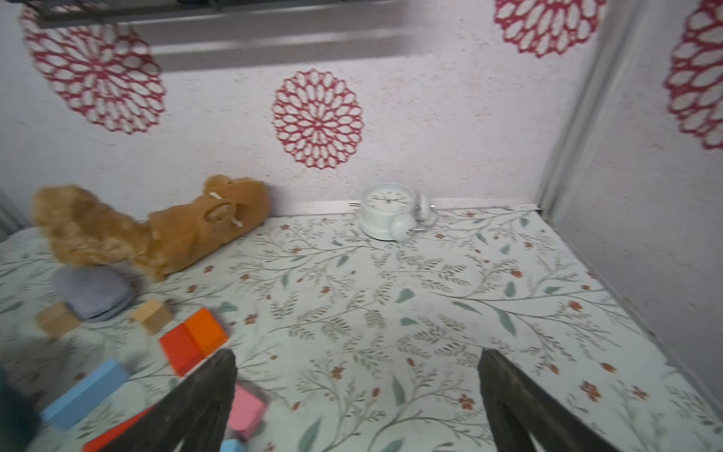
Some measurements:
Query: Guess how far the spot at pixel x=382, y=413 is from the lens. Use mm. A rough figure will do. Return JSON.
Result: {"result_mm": 257}
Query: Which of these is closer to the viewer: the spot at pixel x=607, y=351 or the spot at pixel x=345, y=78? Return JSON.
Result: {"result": "spot at pixel x=607, y=351"}
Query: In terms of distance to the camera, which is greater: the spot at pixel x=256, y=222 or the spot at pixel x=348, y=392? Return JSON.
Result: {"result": "spot at pixel x=256, y=222"}
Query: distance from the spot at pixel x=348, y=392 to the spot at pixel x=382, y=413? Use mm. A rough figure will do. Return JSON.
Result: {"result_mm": 39}
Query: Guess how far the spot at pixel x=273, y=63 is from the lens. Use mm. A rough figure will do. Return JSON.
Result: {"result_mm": 422}
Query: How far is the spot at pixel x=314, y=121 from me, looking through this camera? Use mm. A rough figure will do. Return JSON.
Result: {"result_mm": 474}
